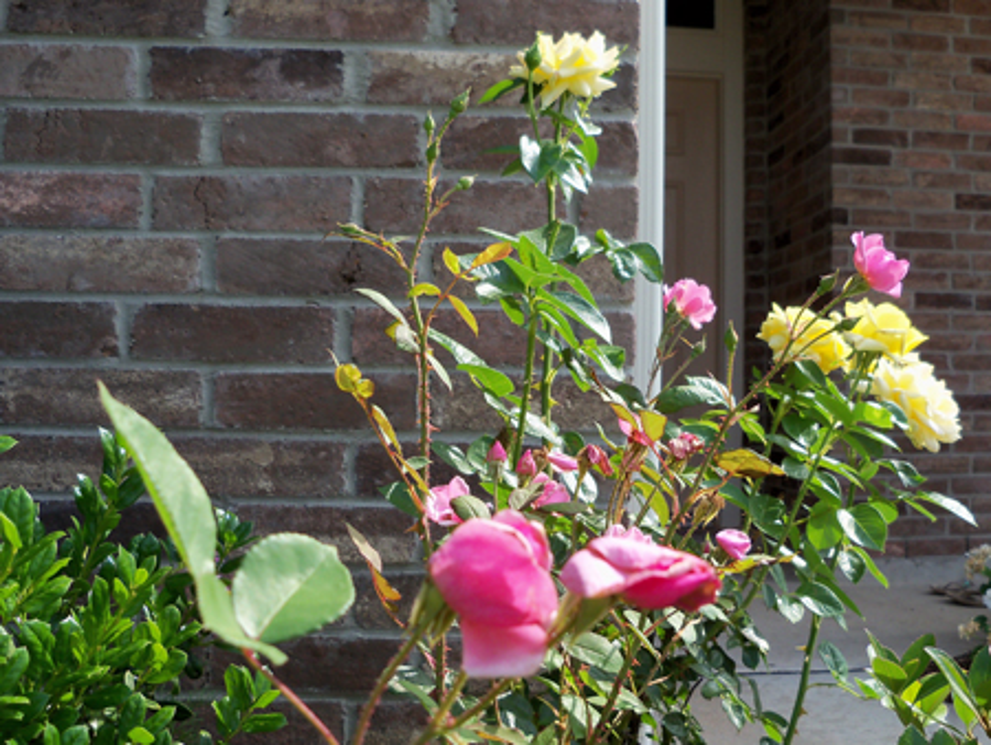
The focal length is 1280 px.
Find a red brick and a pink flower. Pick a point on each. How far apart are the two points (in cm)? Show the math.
Red brick: pixel (232, 333), depth ~ 126.2 cm
Pink flower: pixel (498, 594), depth ~ 52.6 cm
Offset in the image plane ~ 29.1 cm
Depth offset = 126.2 - 52.6 = 73.6 cm
Straight-line distance = sqrt(offset in the image plane**2 + depth offset**2) = sqrt(29.1**2 + 73.6**2) = 79.1 cm
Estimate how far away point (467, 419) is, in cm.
126.2
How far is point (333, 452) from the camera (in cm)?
125.9
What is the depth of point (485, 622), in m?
0.53
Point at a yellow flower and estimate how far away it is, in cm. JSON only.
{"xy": [571, 67], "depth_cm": 98.1}
